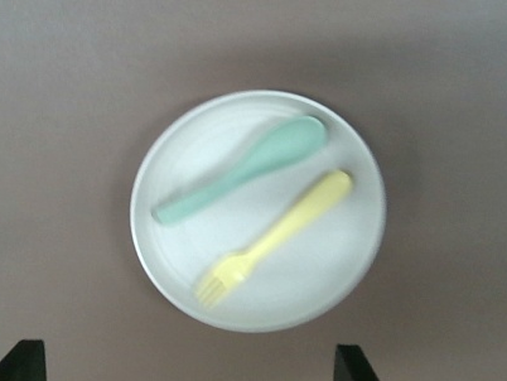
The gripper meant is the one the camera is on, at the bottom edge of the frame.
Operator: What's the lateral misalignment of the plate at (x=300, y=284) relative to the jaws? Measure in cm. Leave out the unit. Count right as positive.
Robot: 7.7
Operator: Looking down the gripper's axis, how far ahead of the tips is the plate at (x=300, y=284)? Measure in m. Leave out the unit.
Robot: 0.253
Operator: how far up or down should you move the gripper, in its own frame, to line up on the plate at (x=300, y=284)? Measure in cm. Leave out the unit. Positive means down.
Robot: 4.4
